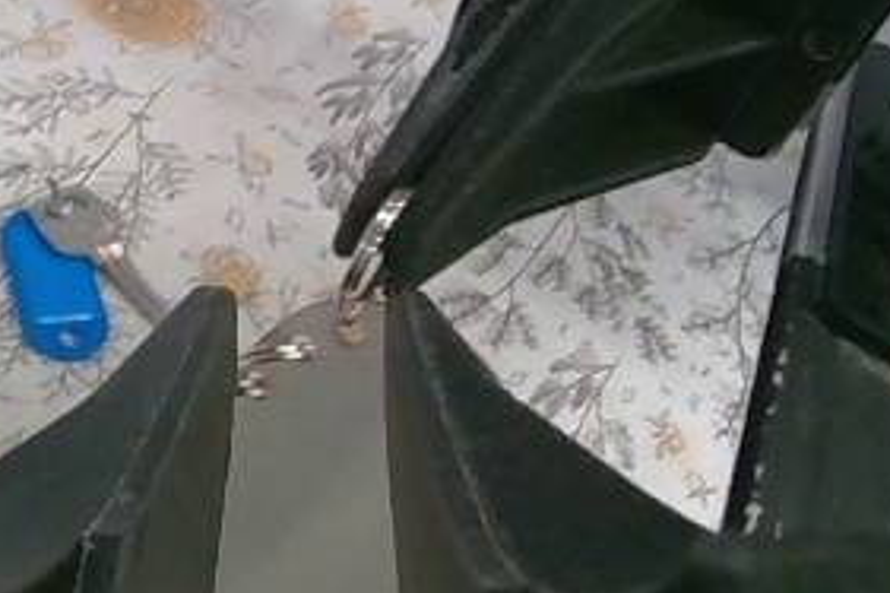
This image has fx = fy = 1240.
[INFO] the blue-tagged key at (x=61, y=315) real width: 2 cm
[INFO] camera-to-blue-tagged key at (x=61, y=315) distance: 31 cm
